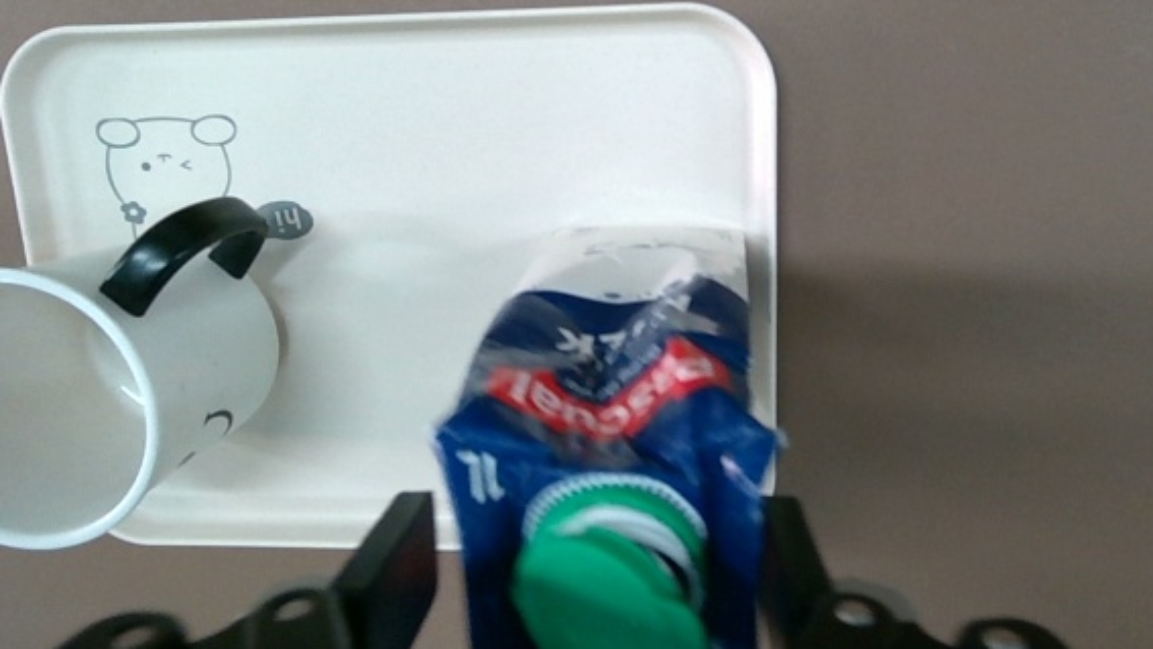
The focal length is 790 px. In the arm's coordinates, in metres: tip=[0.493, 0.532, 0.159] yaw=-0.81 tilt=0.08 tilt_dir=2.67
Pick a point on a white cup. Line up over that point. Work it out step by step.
White cup: pixel (96, 418)
Where the gripper would land: (603, 533)
Offset right in the image ≈ -0.224 m
Offset up in the image ≈ -0.028 m (measured parallel to the ground, though from here the point appears above the landing spot)
Image right, in the arm's axes = (cos(yaw), sin(yaw)) = (cos(-0.81), sin(-0.81)) = (0.689, -0.724)
Image up, in the arm's axes = (-sin(yaw), cos(yaw)) = (0.724, 0.689)
Move = offset right × image right + offset up × image up = -0.224 × (0.689, -0.724) + (-0.028) × (0.724, 0.689) = (-0.175, 0.143) m
New position = tip + move = (0.493, 0.532) + (-0.175, 0.143) = (0.318, 0.675) m
Distance to move = √((-0.175)² + 0.143²) = 0.226 m
Lined up before the move (within 0.02 m)? 0.226 ≥ 0.02, so no
